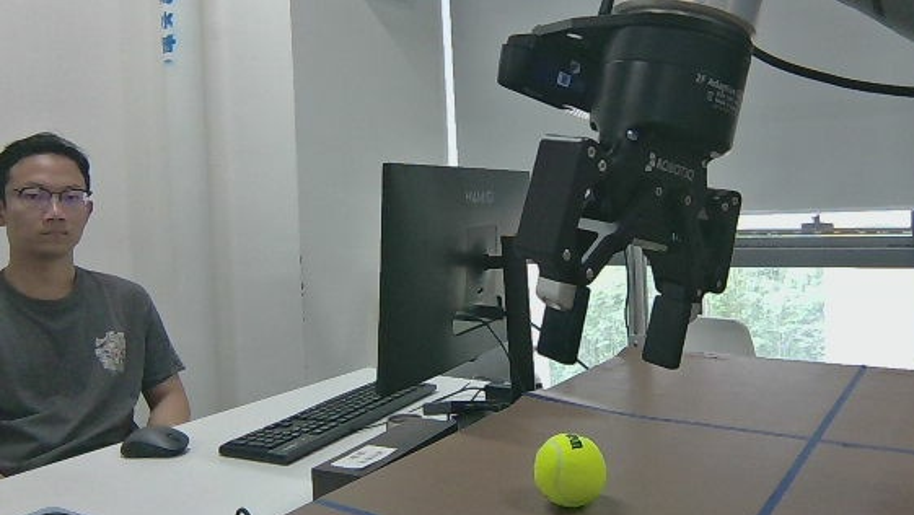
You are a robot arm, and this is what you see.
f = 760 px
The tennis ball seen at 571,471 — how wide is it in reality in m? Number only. 0.07
